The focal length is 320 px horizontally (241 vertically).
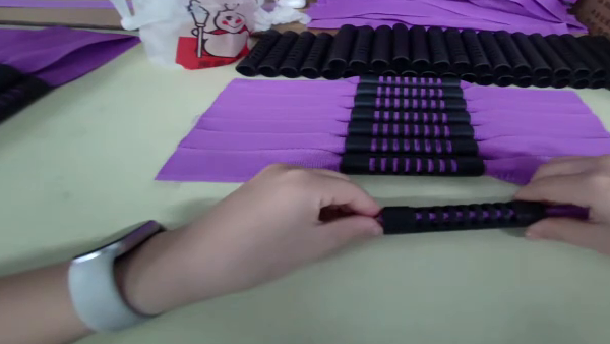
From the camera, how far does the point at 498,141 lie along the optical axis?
0.841ft

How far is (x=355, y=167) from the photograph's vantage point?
264 millimetres

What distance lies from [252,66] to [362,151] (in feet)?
0.65

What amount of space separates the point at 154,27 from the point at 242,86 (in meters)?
0.11

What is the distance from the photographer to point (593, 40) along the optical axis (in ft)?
0.99

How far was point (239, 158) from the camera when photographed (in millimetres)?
296

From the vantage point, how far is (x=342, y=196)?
21.1 cm

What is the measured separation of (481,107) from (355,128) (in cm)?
13.3

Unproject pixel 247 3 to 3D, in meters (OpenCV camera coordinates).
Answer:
(-0.071, -0.243, 0.340)

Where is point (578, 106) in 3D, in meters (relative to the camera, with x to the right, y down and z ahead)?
(0.292, -0.081, 0.277)

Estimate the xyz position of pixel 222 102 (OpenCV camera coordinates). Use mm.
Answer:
(-82, -93, 352)

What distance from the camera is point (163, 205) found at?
0.947 feet

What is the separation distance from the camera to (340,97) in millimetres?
318

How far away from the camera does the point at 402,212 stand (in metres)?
0.23

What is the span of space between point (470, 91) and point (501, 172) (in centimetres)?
12.9

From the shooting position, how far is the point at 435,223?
8.77 inches
